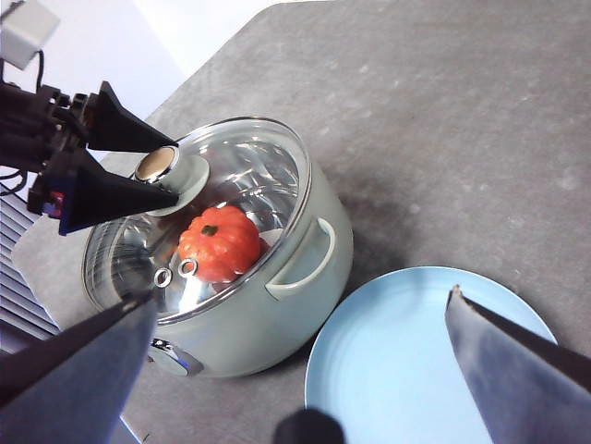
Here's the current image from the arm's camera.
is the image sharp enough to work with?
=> Mostly yes, the pot and plate are clear enough, though the gripper fingers close to the camera are blurry.
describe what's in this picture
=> A black robot gripper is at the lid knob of a pale pot with a pumpkin visible in it, next to a light blue plate on a grey surface.
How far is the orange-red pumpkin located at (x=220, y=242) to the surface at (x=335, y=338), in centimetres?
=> 14.0
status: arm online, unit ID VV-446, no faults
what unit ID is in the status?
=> The unit ID is VV-446.
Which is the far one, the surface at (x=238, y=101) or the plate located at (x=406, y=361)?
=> surface at (x=238, y=101)
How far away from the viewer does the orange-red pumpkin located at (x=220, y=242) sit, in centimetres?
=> 39.5
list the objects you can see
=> A pale pot with a clear lid, a small orange-red pumpkin, a light blue plate, a black robot gripper, and the wrist camera's own gripper fingers at the edges.
